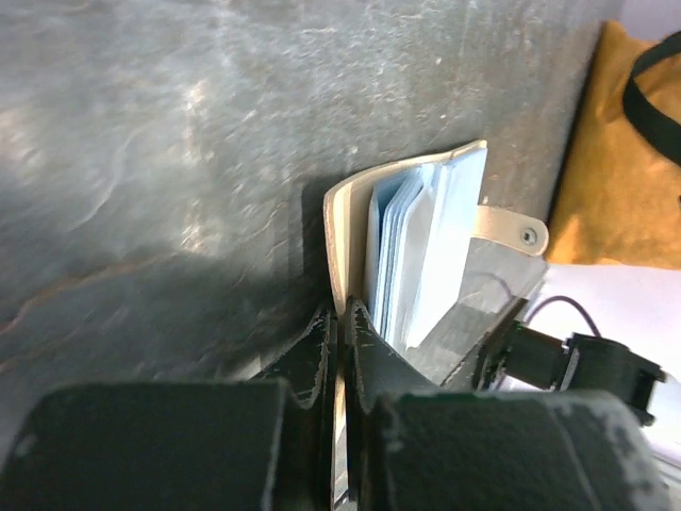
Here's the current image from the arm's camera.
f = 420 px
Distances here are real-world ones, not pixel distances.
> how far pixel column 574, row 344 from pixel column 654, row 96
Tell me briefly.
~28.0 centimetres
> what depth is pixel column 659, row 191 at
Tell me briefly.
About 46.2 centimetres from the camera.
> From where this photo was taken, how far away is pixel column 218, row 242? Answer in a sentence.
I'd say 10.2 centimetres.
> Which one's nearer, pixel column 654, row 96 or pixel column 90, row 292? Tell me briefly.
Should be pixel column 90, row 292.
> pixel column 402, row 230 or pixel column 574, row 344 nearer to camera
Answer in a sentence.
Pixel column 402, row 230 is the nearer one.
> For the log: distance between pixel column 90, row 292 and pixel column 659, row 191? Answer in a sentence.
My estimate is 55.9 centimetres.
> How far away from the viewer does pixel column 548, row 142 sit? Answer in a sentence.
Its depth is about 41.5 centimetres.
